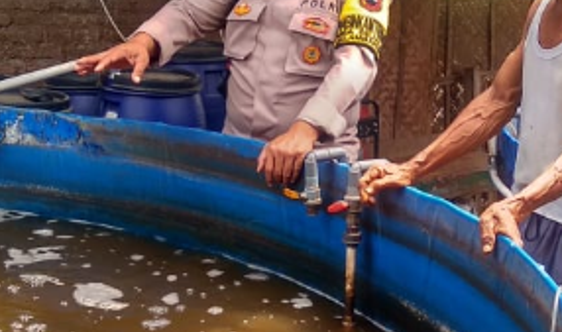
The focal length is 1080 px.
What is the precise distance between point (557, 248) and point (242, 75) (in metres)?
1.71

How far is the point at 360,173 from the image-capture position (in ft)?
11.9

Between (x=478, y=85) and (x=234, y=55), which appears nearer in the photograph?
(x=234, y=55)

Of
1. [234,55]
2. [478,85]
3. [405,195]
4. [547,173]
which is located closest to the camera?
[547,173]

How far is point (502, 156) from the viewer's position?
180 inches

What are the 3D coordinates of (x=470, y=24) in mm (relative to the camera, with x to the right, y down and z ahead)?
(1620, -1207, 9410)

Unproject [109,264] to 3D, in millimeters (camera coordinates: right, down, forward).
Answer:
(-698, 399, 4327)

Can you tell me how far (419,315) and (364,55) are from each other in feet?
3.41

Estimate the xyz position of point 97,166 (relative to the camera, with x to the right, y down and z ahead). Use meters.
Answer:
(-0.84, 0.00, 4.90)

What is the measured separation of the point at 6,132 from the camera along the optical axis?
5089 mm

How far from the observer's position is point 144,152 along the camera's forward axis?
476cm

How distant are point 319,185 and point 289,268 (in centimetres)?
49

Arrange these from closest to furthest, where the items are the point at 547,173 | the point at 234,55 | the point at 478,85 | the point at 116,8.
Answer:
the point at 547,173 → the point at 234,55 → the point at 116,8 → the point at 478,85

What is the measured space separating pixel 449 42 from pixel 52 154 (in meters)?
5.02

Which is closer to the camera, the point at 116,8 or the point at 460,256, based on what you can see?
the point at 460,256

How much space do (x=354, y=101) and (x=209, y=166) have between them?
0.74 metres

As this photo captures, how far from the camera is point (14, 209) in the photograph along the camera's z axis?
5.11 meters

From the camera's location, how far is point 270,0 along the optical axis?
13.9ft

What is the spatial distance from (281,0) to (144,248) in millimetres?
1204

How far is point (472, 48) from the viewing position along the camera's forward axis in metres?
9.48

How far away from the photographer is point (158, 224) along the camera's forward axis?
4.72 m

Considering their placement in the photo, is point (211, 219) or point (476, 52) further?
point (476, 52)

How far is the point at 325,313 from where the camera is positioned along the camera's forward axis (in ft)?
12.6
